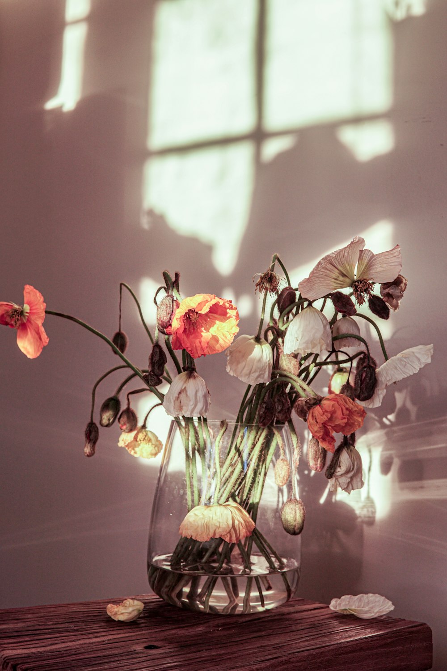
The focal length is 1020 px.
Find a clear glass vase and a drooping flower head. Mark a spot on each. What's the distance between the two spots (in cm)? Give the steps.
Clear glass vase: at (216, 484), depth ≈ 117.4 cm
Drooping flower head: at (347, 272), depth ≈ 110.1 cm
Offset across the image ≈ 28.0 cm
Depth offset = 117.4 - 110.1 = 7.3 cm
Total distance = √(offset across the image² + depth offset²) = √(28.0² + 7.3²) = 28.9 cm
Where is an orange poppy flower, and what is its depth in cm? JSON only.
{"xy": [204, 324], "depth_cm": 109.9}
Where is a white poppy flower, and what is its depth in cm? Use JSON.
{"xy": [398, 370], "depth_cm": 112.1}
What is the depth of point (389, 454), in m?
1.314
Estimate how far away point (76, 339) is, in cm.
172.9
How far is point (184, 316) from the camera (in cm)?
109.2
